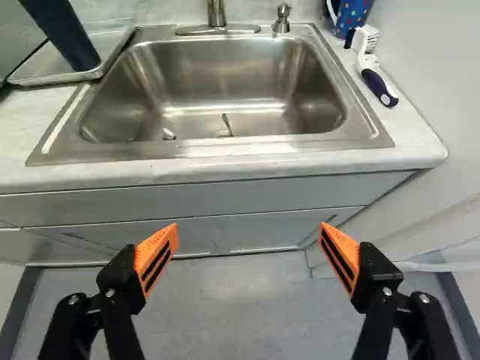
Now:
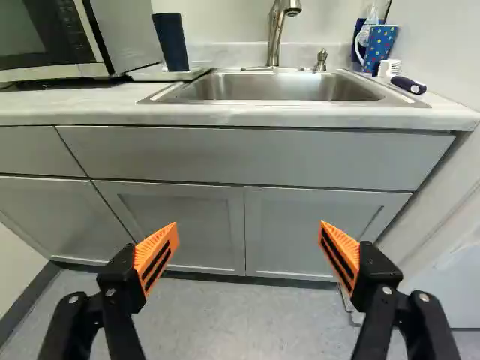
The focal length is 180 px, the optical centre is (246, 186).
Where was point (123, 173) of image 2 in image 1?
[54, 221]
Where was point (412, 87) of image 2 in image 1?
[383, 96]
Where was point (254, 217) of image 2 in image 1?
[216, 230]
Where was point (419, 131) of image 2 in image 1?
[376, 172]
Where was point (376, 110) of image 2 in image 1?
[331, 160]
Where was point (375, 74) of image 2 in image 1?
[348, 45]
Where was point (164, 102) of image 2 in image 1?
[62, 157]
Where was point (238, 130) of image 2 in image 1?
[170, 186]
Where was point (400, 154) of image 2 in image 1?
[355, 186]
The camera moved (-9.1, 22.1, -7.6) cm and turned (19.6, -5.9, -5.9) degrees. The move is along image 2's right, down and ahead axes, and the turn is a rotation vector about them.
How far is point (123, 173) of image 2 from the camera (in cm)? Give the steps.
In image 1: (54, 221)
Lens distortion: too large to triangulate
Estimated depth ≈ 49.9 cm
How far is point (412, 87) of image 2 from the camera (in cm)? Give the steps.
In image 1: (383, 96)
Lens distortion: small
Corrected for the turn = (383, 96) rotated by (-19.6, 5.9, 5.9) degrees = (405, 174)
Shift in y = 174 - 87 = 87 px
Pixels from centre = 174 - 186 = -12 px
Depth = (focal length × move down - pixels from centre × move ahead) / shift = (180 × 22.1 - (-12) × (-7.6)) / 87 = (3978 - 91.2) / 87 = 3886.8 / 87 = 44.7 cm
